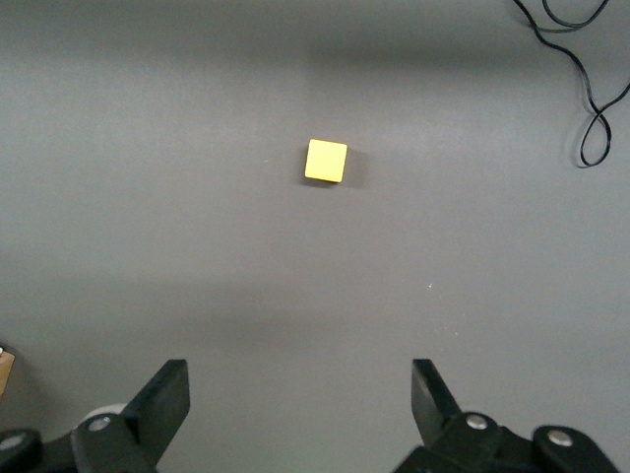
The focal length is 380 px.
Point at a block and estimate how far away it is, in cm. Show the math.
Pixel: (327, 157)
Endpoints: (322, 180), (329, 142)
Size in pixels = sqrt((329 - 322)^2 + (180 - 142)^2) = 39 px
Physical size ≈ 5.0 cm
Depth = focal length * physical size / size in pixels = 380 * 5.0 / 39 = 48.7 cm
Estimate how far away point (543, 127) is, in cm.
52.7
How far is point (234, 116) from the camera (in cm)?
55.5
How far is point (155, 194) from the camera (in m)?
0.582
